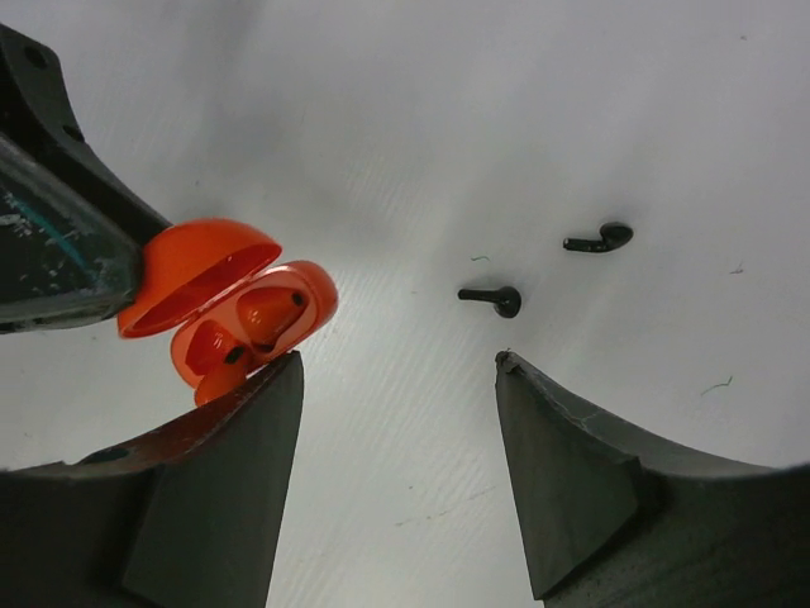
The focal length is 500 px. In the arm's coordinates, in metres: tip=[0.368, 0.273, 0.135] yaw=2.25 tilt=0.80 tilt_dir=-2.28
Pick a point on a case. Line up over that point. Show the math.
Case: pixel (247, 310)
Where the gripper would land: (441, 314)
Gap right in the image ≈ -0.033 m
Gap up in the image ≈ 0.018 m
Image right, in the arm's axes = (cos(yaw), sin(yaw)) = (cos(2.25), sin(2.25)) = (-0.628, 0.778)
Image up, in the arm's axes = (-sin(yaw), cos(yaw)) = (-0.778, -0.628)
Move = gap right × image right + gap up × image up = -0.033 × (-0.628, 0.778) + 0.018 × (-0.778, -0.628) = (0.007, -0.037) m
Goal = tip + move = (0.368, 0.273) + (0.007, -0.037) = (0.375, 0.236) m
Distance to move = √(0.007² + (-0.037)²) = 0.038 m
Lined up before the move (within 0.02 m)? 0.038 ≥ 0.02, so no
